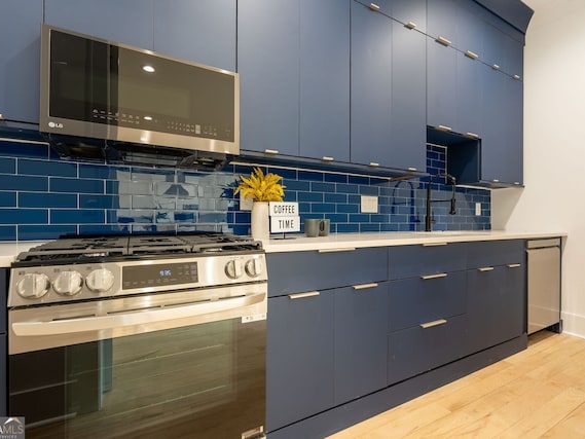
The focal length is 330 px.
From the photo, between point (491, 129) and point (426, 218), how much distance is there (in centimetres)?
105

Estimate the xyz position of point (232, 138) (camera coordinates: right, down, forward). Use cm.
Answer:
(-29, -39, 159)

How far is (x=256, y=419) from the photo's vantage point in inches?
52.9

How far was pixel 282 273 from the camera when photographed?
4.73ft

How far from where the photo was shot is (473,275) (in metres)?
2.27

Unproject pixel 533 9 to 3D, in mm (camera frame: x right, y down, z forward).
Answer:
(2233, -1949, 3097)

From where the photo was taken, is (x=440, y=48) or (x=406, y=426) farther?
(x=440, y=48)

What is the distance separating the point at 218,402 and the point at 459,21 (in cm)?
313

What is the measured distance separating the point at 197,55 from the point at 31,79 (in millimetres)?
675

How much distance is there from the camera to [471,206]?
11.0ft

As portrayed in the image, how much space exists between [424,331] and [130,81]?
2.00 m

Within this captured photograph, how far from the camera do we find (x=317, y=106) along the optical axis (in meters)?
1.91

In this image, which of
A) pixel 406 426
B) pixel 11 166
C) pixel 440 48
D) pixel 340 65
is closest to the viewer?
pixel 11 166

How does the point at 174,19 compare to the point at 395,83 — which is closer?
the point at 174,19

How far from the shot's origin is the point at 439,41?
252 centimetres

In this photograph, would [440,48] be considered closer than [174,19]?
No

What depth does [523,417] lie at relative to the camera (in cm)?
177

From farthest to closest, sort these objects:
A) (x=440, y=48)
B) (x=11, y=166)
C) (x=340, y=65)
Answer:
(x=440, y=48)
(x=340, y=65)
(x=11, y=166)

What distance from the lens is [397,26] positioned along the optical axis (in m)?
2.25

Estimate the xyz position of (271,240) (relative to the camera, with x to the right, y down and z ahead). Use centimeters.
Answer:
(-11, 11, 180)

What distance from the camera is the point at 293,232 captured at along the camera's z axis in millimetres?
2198

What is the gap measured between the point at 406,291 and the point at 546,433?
0.92 meters

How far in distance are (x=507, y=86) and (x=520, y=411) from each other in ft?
9.02
